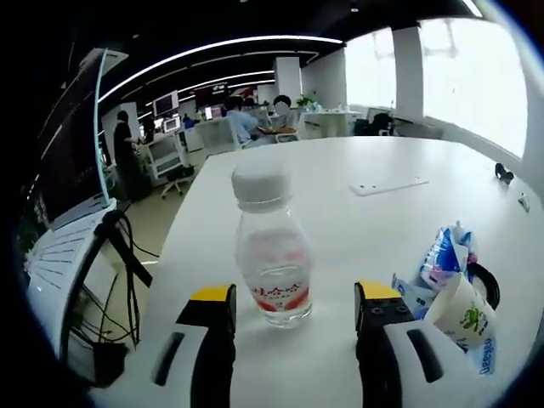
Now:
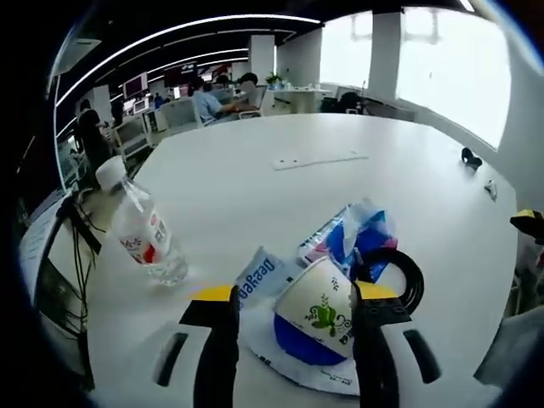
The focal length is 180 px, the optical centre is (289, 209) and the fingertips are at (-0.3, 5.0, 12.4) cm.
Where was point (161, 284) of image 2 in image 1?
[272, 326]
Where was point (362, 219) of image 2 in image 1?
[457, 241]
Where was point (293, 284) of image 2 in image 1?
[447, 301]
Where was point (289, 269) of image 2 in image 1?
[415, 291]
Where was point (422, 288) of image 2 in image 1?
[499, 294]
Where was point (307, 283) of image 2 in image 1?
[460, 298]
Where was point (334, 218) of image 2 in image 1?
[435, 242]
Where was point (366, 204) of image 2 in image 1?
[458, 227]
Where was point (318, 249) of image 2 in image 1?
[434, 271]
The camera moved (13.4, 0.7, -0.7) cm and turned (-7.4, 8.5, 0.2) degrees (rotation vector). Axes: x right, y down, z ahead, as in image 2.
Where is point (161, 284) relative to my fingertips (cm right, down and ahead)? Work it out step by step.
Match in image 1: (272, 326)
Lens distortion: too large to triangulate
Depth ~ 19.3 cm
Right of the camera ~ -18.4 cm
Down from the camera ~ 10.7 cm
Offset = (right, down, depth) - fingertips = (-18.4, 10.7, 19.3) - (-0.3, 5.0, 12.4) = (-18.1, 5.7, 6.9) cm
Would the fingertips close on that exact spot? no
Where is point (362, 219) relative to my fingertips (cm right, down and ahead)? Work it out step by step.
Match in image 1: (457, 241)
Lens distortion: too large to triangulate
Depth ~ 24.1 cm
Right of the camera ~ 10.4 cm
Down from the camera ~ 1.4 cm
Offset = (right, down, depth) - fingertips = (10.4, 1.4, 24.1) - (-0.3, 5.0, 12.4) = (10.7, -3.6, 11.7) cm
Would the fingertips close on that exact spot? no
